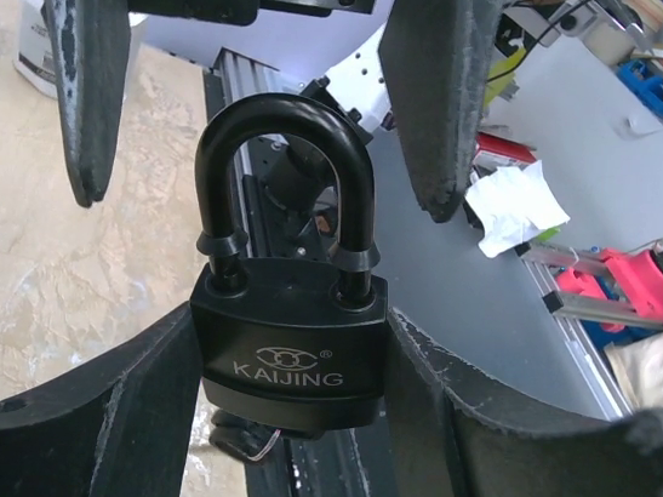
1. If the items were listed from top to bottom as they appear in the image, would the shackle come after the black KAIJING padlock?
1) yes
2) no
2
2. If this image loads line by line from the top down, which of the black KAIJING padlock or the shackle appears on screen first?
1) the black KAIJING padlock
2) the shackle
2
